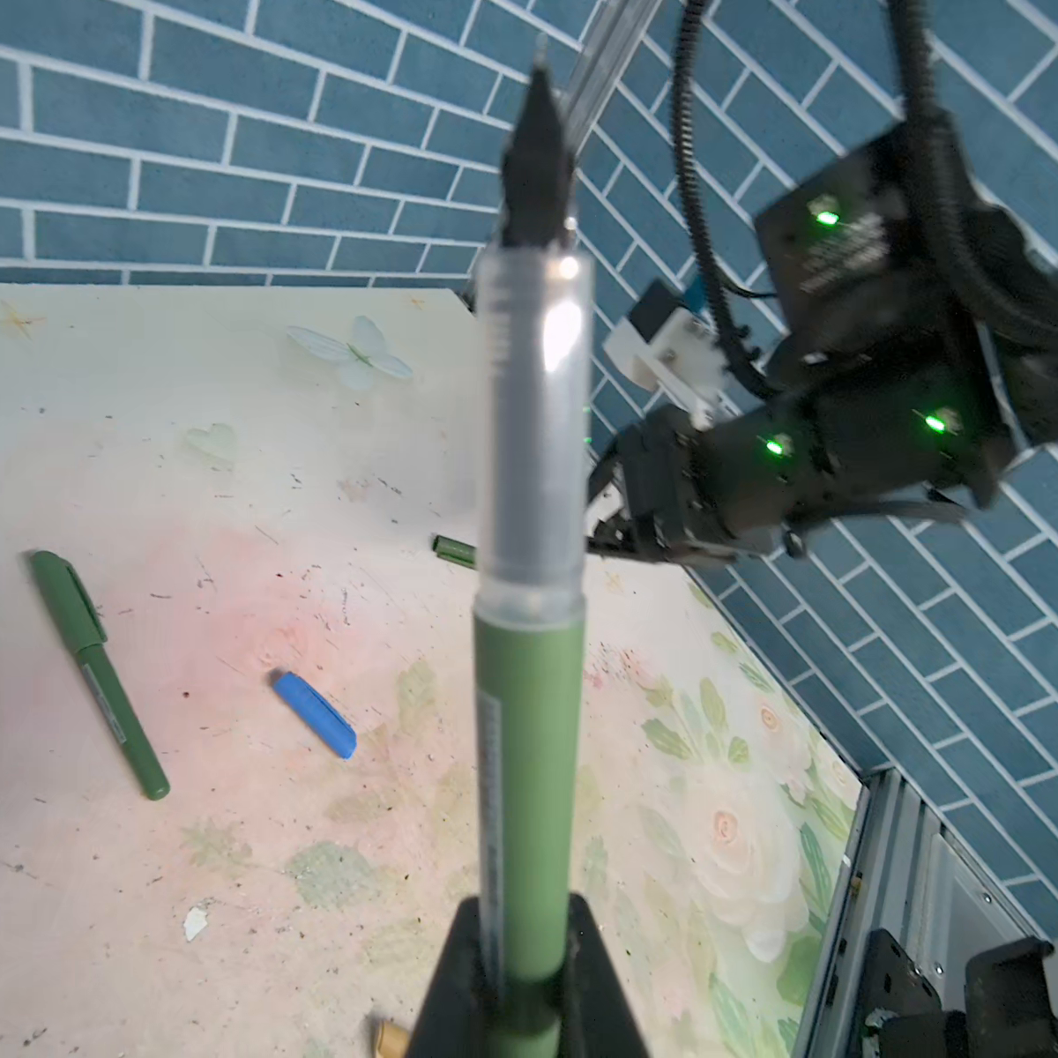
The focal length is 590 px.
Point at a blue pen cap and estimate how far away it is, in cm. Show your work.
Position in the image: (308, 703)
Edges: (282, 675), (354, 751)
Size in pixels = sqrt((354 - 282)^2 + (751 - 675)^2) = 105 px
True size ≈ 5.8 cm
Distance from the camera = focal length * true size / size in pixels = 590 * 5.8 / 105 = 32.6 cm
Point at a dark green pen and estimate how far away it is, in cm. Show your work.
Position in the image: (67, 600)
Edges: (42, 550), (164, 795)
Size in pixels = sqrt((164 - 42)^2 + (795 - 550)^2) = 274 px
True size ≈ 14.2 cm
Distance from the camera = focal length * true size / size in pixels = 590 * 14.2 / 274 = 30.6 cm
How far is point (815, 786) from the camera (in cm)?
57.9
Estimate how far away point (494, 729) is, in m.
0.062
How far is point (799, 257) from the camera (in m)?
0.213
